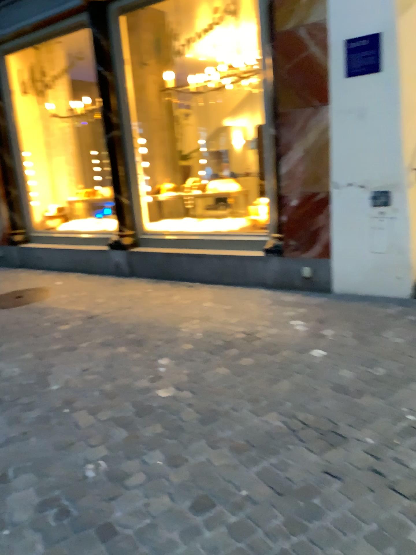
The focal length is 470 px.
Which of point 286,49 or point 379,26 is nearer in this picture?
point 379,26

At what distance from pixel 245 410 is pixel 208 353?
774mm

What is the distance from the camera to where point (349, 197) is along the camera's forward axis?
3865 mm

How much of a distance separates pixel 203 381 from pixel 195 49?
3526 mm

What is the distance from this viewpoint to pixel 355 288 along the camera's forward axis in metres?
4.01

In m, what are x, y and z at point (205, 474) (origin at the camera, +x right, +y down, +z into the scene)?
(0.00, 0.84, 1.93)

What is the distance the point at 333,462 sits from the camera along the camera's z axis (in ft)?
6.33

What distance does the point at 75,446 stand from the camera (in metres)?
2.24

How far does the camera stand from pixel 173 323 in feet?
12.4

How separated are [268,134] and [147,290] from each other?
193 centimetres

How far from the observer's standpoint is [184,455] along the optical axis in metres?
2.08

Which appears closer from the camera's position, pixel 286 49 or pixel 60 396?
pixel 60 396

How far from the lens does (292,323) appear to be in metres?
3.52

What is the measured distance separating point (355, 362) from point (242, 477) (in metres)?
1.20

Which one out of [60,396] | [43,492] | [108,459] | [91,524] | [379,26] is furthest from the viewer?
[379,26]

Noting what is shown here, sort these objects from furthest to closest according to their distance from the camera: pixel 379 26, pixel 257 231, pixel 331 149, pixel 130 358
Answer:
1. pixel 257 231
2. pixel 331 149
3. pixel 379 26
4. pixel 130 358

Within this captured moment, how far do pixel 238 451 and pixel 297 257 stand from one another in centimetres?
247

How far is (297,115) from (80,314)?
2.58 metres

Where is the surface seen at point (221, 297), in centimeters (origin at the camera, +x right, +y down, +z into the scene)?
(13, 24, 436)

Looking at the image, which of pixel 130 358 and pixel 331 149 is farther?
pixel 331 149

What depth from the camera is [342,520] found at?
1624 millimetres

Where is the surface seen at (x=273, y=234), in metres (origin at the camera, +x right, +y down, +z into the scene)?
(0.62, -0.35, 4.38)

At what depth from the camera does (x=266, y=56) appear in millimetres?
4039
